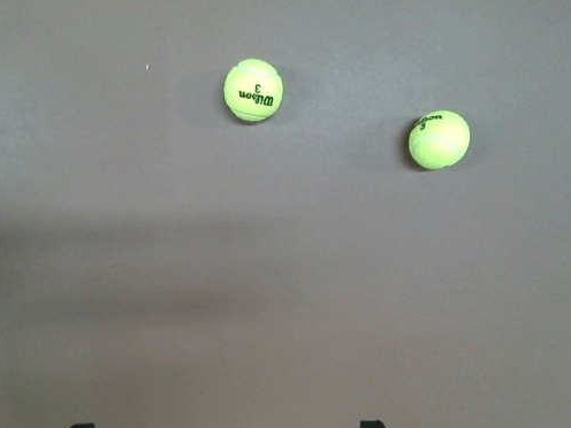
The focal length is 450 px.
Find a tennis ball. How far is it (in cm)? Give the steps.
Location: (253, 86)
Endpoints: (232, 69), (274, 111)
Apparent size = √((274 − 232)² + (111 − 69)²) = 59 px
Real size ≈ 6.6 cm
Depth = focal length × real size / apparent size = 450 × 6.6 / 59 = 50.3 cm
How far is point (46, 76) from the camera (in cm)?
55.3
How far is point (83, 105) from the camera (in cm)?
56.1
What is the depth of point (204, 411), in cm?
66.6
